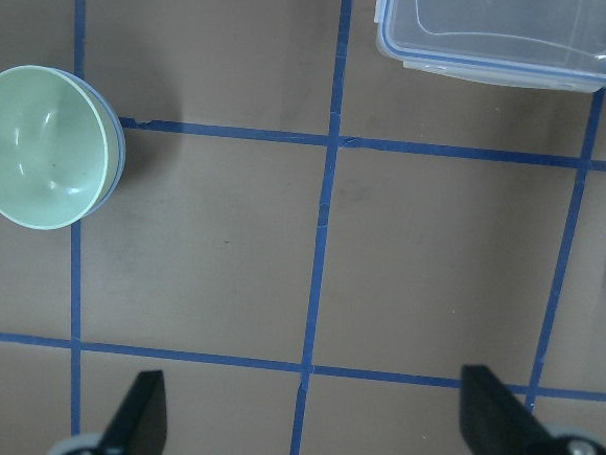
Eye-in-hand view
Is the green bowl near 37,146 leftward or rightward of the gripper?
Left
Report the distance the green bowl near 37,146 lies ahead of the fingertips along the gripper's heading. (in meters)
0.321 meters
